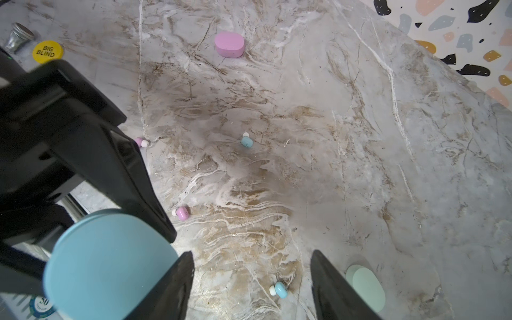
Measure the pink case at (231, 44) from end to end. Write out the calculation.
True size ≈ 5.7 cm
Edges: (215, 44), (244, 44)
Size in the image = 244 - 215 = 29 px
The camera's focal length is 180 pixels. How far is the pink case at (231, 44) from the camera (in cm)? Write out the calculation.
Depth = focal length × true size / size in the image = 180 × 5.7 / 29 = 35.4 cm
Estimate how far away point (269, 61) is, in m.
0.38
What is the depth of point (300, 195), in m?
0.32
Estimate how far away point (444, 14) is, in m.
0.38
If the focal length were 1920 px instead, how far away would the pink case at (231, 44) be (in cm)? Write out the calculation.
Depth = focal length × true size / size in the image = 1920 × 5.7 / 29 = 377.4 cm
